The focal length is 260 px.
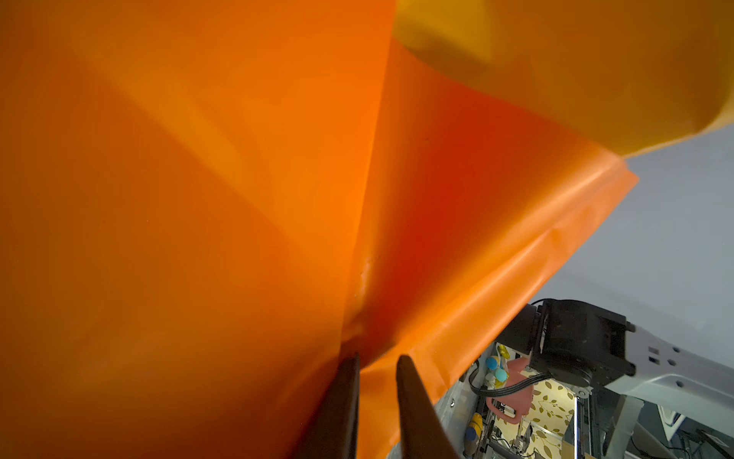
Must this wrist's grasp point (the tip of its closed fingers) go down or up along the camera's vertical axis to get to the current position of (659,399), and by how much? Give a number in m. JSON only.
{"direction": "down", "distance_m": 0.119}

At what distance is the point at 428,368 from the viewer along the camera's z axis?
4.15 inches

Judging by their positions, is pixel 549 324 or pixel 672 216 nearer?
pixel 549 324

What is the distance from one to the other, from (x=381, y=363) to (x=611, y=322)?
33.8 centimetres

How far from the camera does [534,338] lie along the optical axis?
1.060ft

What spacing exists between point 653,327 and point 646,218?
24.0 centimetres

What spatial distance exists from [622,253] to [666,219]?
0.089m

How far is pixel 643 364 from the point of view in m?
0.267

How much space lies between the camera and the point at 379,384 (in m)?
0.091

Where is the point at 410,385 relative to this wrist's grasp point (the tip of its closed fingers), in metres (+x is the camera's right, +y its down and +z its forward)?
(0.012, -0.007, -0.018)

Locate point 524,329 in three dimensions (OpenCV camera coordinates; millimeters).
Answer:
(194, 123, 327)

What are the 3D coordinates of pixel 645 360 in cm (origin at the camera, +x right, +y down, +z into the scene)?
(28.6, 13.2, 26.9)

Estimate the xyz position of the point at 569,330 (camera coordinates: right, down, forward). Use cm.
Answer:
(22.6, 11.2, 29.5)

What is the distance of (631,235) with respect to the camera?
20.01 inches

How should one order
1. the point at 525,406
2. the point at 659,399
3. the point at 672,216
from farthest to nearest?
the point at 525,406
the point at 672,216
the point at 659,399

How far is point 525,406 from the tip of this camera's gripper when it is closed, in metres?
0.874

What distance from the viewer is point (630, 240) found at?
0.513 meters

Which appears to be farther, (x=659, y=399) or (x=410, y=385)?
(x=659, y=399)

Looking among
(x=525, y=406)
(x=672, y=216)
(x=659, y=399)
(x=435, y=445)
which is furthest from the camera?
(x=525, y=406)

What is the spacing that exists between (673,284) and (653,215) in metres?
0.144

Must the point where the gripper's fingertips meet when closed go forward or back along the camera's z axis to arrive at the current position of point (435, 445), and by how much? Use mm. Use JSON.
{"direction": "back", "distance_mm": 36}

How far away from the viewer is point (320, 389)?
0.249 feet

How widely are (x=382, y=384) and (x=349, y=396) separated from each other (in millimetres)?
22

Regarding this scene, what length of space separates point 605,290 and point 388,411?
70.8 centimetres

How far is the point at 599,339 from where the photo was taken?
0.280m

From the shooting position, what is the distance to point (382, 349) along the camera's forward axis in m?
0.094

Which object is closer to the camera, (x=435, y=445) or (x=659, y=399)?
(x=435, y=445)
